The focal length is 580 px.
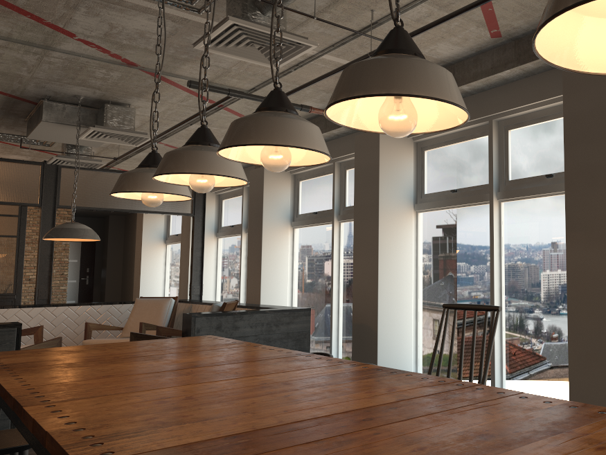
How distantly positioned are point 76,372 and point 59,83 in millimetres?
4770

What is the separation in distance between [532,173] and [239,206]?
6.40 m

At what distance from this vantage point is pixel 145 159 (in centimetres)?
317

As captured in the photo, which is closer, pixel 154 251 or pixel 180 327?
pixel 180 327

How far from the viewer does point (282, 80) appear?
6.04 meters

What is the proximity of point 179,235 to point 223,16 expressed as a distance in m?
8.68

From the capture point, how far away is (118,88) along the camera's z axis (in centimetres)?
675

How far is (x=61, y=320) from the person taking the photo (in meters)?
8.47

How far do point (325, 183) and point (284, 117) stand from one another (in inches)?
242

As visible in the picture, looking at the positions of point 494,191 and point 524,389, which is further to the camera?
point 494,191

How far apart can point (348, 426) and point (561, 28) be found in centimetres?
105

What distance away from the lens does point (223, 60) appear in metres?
5.61

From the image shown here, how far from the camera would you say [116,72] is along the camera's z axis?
244 inches

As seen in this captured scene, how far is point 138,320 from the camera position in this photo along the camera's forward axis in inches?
320

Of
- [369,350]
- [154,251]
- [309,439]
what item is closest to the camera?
[309,439]

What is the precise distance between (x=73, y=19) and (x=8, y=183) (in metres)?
4.61

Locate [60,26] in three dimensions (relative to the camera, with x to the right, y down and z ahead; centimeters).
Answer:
(-179, -156, 518)

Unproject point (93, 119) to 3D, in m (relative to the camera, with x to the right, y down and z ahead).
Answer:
(-2.29, -1.24, 7.54)

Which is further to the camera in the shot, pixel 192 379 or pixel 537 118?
pixel 537 118

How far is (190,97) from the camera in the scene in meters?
6.86

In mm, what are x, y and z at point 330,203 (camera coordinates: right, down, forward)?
(374, -313, 7872)

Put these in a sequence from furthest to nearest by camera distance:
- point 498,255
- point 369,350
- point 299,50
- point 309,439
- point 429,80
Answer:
point 369,350, point 498,255, point 299,50, point 309,439, point 429,80

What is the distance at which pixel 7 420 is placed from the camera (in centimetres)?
500
